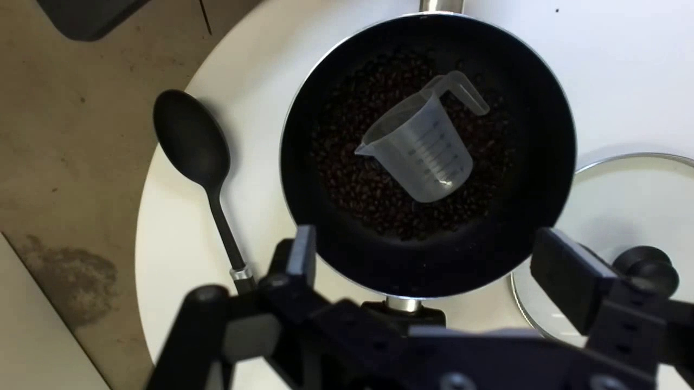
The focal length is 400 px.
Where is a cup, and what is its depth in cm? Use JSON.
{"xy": [426, 155], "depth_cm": 35.7}
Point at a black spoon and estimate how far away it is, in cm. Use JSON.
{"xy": [190, 135], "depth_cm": 40.8}
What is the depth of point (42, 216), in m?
1.268
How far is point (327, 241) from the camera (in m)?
0.390
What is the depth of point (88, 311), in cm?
136.9
